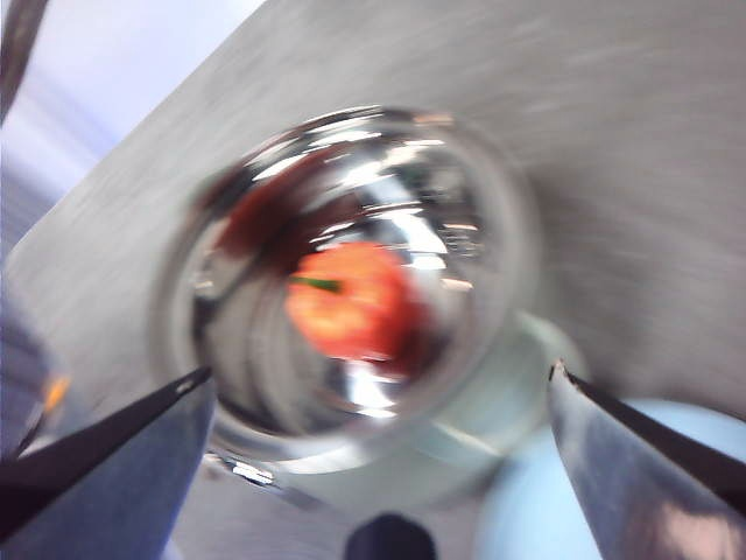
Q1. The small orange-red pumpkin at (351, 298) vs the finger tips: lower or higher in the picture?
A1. higher

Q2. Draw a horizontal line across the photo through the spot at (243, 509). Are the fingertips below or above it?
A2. above

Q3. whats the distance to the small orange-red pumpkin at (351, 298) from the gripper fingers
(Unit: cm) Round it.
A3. 18 centimeters

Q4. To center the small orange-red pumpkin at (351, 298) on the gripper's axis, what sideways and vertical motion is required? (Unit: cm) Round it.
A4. 2 centimeters to the left and 5 centimeters down

